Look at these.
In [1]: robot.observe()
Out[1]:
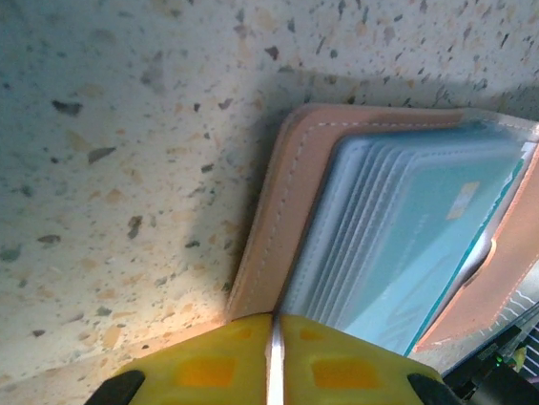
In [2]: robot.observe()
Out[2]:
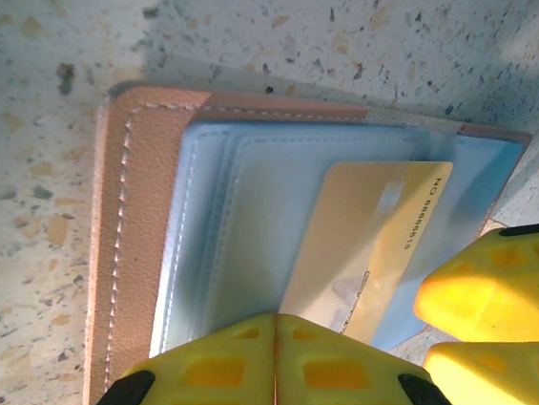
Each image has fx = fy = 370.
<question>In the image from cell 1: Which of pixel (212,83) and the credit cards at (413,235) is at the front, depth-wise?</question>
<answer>pixel (212,83)</answer>
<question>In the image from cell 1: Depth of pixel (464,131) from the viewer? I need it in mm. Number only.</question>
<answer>90</answer>
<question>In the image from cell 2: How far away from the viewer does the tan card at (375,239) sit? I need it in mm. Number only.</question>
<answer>111</answer>
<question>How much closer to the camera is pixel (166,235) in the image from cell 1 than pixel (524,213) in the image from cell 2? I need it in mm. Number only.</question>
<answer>150</answer>
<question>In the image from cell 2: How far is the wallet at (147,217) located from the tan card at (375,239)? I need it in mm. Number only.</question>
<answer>71</answer>
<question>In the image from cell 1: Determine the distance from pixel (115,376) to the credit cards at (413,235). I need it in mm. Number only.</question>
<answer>68</answer>
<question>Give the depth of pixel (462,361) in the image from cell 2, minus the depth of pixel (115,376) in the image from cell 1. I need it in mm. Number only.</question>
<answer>27</answer>
